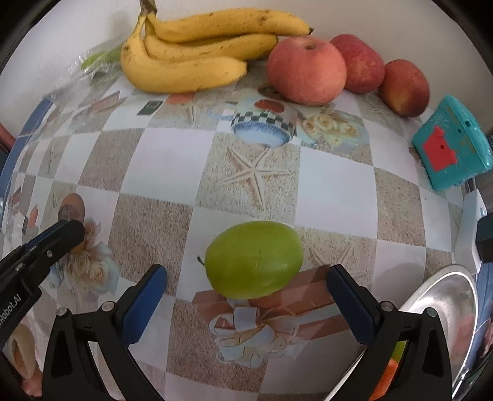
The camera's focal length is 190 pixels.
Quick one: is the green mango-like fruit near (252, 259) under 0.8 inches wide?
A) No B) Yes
A) No
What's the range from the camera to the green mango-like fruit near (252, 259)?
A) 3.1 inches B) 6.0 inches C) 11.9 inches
A) 3.1 inches
